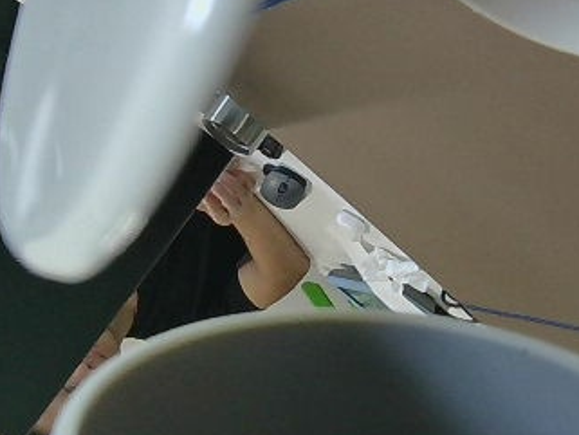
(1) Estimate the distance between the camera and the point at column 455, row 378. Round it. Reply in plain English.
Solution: That's 14 cm.
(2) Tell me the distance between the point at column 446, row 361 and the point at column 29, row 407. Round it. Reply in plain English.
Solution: That's roughly 61 cm.
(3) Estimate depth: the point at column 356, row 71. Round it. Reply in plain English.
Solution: 56 cm from the camera.
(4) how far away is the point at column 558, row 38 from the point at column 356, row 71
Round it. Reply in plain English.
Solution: Looks like 39 cm.
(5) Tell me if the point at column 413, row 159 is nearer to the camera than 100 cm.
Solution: Yes
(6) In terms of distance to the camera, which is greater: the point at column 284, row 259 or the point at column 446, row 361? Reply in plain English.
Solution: That would be the point at column 284, row 259.
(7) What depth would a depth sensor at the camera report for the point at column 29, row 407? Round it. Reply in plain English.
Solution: It's about 69 cm away.
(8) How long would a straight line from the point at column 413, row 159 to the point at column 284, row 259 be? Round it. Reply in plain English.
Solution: It comes to 84 cm.
